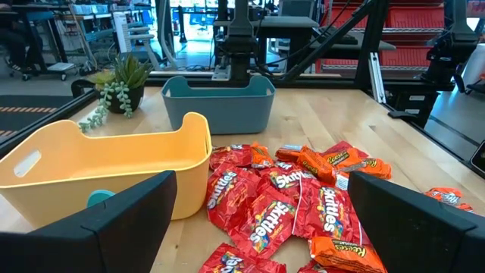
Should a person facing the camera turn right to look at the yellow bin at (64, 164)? yes
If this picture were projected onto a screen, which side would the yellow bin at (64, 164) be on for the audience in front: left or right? left
